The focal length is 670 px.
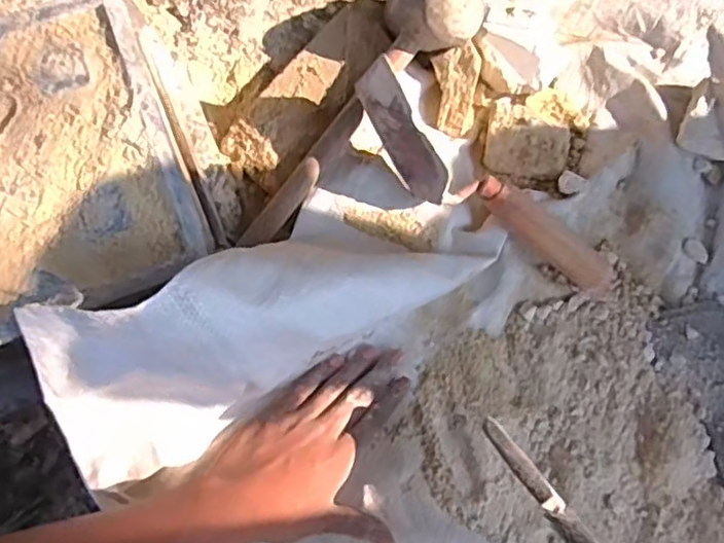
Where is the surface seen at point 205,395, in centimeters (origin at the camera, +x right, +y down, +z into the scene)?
(-11.3, 8.9, 48.6)

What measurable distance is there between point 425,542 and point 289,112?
379mm

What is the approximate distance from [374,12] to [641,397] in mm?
410

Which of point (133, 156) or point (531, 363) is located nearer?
point (133, 156)

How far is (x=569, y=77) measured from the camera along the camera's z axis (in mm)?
628

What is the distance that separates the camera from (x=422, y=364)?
57.6cm

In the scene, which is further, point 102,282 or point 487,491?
point 487,491

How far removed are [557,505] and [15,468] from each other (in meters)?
0.438

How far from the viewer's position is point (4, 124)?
0.479 m

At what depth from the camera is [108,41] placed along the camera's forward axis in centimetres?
49.0

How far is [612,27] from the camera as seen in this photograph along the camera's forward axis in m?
0.630

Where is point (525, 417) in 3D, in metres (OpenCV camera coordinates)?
(0.136, 0.121, 0.562)

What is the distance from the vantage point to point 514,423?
0.562 meters

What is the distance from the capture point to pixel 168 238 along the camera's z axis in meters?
0.467

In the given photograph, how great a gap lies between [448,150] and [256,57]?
204 mm

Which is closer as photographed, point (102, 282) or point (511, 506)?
point (102, 282)

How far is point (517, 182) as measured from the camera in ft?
1.963

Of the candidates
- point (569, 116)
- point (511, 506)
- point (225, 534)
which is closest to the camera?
point (225, 534)

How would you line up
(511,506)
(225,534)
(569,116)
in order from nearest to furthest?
(225,534) → (511,506) → (569,116)

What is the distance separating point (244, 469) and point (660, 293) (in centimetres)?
38.3

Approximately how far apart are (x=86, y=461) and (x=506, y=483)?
323 mm

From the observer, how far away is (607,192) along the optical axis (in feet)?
1.952

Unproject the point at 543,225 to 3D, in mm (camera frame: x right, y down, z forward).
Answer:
(148, -37, 549)
